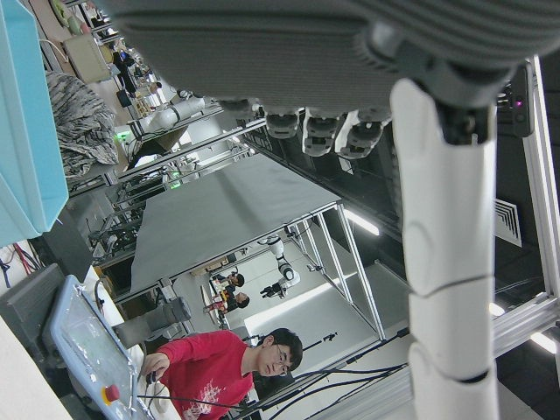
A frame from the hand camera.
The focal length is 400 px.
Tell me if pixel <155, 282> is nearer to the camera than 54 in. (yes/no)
No
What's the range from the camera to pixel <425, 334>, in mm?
90
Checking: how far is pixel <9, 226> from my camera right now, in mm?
538
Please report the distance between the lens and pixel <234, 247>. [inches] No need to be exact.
97
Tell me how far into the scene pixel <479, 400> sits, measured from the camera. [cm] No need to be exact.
9
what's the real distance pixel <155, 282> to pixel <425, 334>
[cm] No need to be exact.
244
